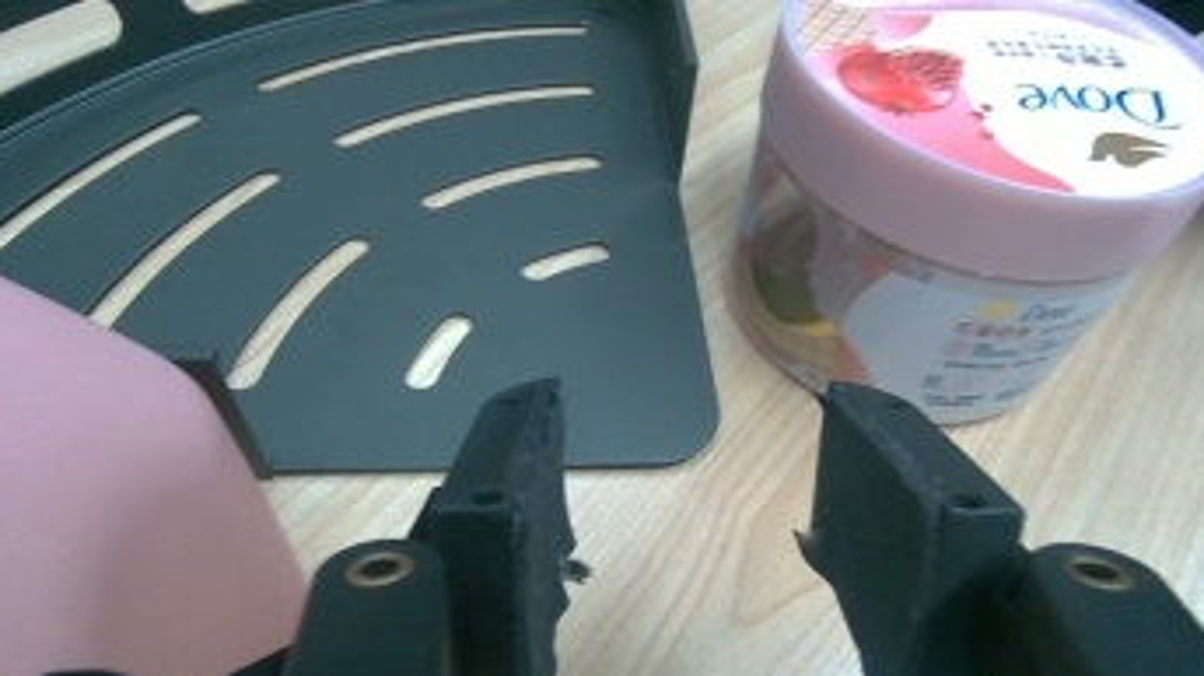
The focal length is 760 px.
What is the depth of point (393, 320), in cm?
19.2
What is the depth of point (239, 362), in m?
0.181
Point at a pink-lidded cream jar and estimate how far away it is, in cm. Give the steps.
Position in the image: (1002, 141)
Edge pixels: (754, 163), (1175, 236)
Span in pixels = sqrt((1175 - 754)^2 + (236 - 163)^2) = 427 px
Physical span ≈ 8.4 cm
Depth = focal length * physical span / span in pixels = 760 * 8.4 / 427 = 15.0 cm
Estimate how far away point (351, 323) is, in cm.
19.0
